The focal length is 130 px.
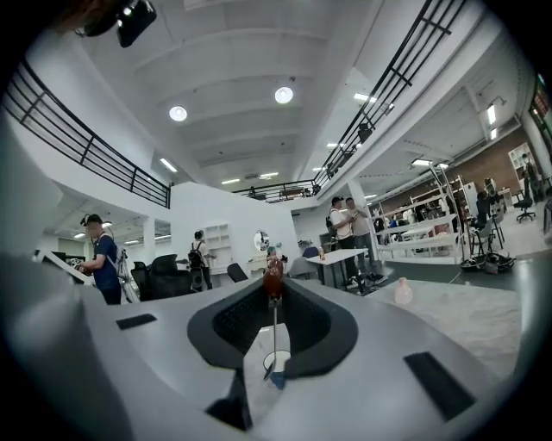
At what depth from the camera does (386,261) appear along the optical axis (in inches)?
101.14

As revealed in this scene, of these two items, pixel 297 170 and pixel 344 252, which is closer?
pixel 344 252

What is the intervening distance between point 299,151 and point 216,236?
5.62 metres

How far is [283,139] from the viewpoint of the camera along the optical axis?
5792 millimetres

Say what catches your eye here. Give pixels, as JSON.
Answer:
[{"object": "spoon", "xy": [274, 324]}]

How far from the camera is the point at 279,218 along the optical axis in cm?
372.0

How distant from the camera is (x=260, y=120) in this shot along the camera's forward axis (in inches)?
182.58

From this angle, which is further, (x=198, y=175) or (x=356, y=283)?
(x=198, y=175)

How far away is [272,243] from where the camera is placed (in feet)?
11.54

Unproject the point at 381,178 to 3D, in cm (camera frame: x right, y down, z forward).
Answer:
(370.2, -133.0, 374.8)

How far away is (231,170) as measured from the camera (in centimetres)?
726.5

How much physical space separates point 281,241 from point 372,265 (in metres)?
2.40

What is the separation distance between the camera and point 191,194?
3644 millimetres

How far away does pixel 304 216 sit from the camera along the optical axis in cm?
614.0

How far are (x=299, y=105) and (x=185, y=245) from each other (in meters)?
6.38

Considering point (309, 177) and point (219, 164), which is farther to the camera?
point (309, 177)

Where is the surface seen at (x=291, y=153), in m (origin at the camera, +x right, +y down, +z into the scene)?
(0.888, -3.543, 6.891)

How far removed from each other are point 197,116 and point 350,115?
6.00 m
